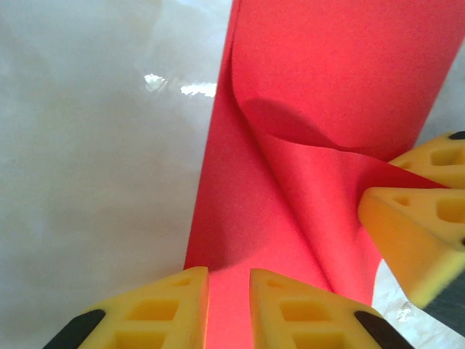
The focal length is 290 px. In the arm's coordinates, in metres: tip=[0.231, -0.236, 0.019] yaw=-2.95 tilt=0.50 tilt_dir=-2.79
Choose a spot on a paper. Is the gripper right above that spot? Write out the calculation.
Paper: pixel (327, 73)
Going straight down, the gripper lands at: (219, 267)
Error right in the image ≈ 0.039 m
Error up in the image ≈ 0.064 m
Image right, in the arm's axes = (cos(yaw), sin(yaw)) = (cos(-2.95), sin(-2.95)) = (-0.982, -0.190)
Image up, in the arm's axes = (-sin(yaw), cos(yaw)) = (0.190, -0.982)
Move = error right × image right + error up × image up = 0.039 × (-0.982, -0.190) + 0.064 × (0.190, -0.982) = (-0.026, -0.070) m
Goal = tip + move = (0.231, -0.236) + (-0.026, -0.070) = (0.205, -0.306) m
Length of the move = √((-0.026)² + (-0.070)²) = 0.075 m
Lined up (within 0.02 m)? 0.075 ≥ 0.02, so no
